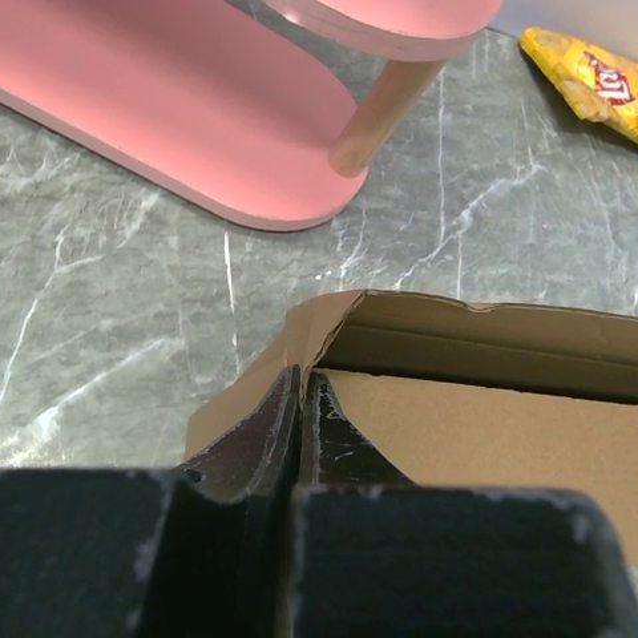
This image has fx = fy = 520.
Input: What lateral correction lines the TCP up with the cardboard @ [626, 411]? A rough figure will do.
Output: Right 5 inches
